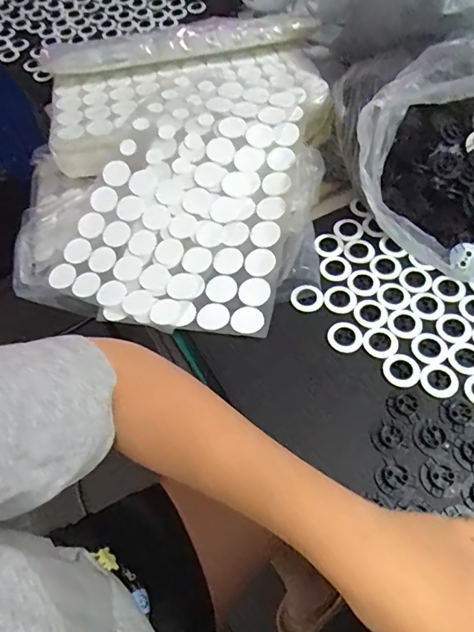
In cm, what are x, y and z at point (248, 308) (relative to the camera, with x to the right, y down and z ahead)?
(1.0, -0.7, 41.7)

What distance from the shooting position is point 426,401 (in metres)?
0.36

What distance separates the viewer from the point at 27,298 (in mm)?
495

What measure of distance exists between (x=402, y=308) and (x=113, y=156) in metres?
0.33

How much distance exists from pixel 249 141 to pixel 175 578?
513 millimetres

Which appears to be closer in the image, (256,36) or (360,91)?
(360,91)

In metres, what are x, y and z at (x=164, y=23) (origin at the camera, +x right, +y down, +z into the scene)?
(-0.102, -0.411, 0.668)

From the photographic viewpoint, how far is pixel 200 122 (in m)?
0.49

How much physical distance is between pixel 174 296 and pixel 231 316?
0.194 feet

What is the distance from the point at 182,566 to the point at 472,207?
0.52 m

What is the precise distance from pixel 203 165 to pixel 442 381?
0.30m

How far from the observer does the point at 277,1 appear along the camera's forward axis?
624mm

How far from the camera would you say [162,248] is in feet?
1.52

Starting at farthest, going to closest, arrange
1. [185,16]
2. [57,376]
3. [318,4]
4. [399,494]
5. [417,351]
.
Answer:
1. [185,16]
2. [318,4]
3. [417,351]
4. [399,494]
5. [57,376]

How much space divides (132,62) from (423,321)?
42.7 cm

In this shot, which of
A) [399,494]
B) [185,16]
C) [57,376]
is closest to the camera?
[57,376]

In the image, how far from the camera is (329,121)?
0.49 metres

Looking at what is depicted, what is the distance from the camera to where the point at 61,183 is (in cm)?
53.2

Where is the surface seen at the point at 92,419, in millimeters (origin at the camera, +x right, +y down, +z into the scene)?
(-91, 65, 300)

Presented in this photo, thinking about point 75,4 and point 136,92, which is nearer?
point 136,92

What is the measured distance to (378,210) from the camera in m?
0.41

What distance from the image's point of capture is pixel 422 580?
0.846 feet

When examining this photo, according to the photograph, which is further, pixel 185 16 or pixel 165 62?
pixel 185 16
